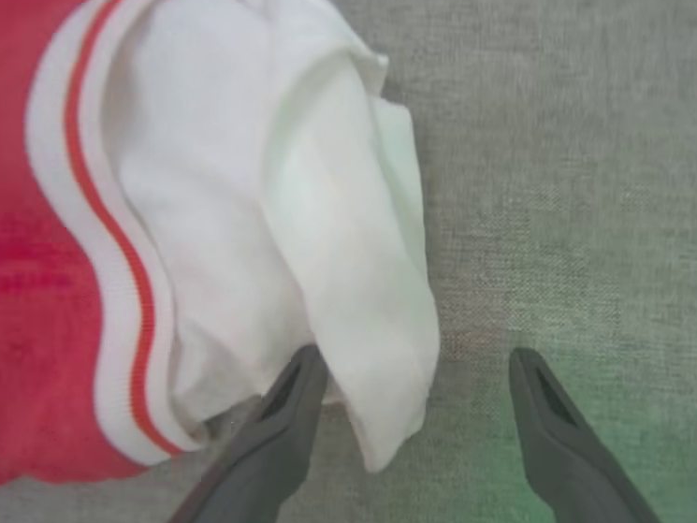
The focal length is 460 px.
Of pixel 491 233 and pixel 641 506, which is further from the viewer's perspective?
pixel 491 233

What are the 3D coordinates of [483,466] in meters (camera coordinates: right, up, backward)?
(0.031, -0.048, -0.102)

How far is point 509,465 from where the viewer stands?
0.10 metres

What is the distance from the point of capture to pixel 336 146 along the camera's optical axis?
3.53 inches

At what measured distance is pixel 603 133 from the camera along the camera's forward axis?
111 mm

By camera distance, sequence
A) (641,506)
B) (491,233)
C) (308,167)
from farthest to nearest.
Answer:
(491,233) → (308,167) → (641,506)

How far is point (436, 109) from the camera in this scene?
0.393ft

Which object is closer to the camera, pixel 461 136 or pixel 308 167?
pixel 308 167

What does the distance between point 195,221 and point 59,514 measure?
3.27 inches

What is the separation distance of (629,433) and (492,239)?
5.5cm

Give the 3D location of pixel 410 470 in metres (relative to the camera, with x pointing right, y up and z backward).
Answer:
(0.014, -0.049, -0.105)

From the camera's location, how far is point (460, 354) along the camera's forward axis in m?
0.11

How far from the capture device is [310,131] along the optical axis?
91mm

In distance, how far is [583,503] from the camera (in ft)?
0.22

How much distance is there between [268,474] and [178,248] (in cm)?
5.1

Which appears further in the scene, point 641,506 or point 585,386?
point 585,386

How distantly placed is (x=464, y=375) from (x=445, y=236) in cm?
3.4

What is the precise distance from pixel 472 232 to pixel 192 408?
0.07 meters

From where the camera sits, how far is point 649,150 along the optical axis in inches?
4.26

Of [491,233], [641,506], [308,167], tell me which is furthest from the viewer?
[491,233]

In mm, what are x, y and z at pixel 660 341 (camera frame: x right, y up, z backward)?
(73, -19, -99)

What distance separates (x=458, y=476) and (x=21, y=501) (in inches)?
4.32

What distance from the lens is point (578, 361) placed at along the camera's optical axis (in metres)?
0.10
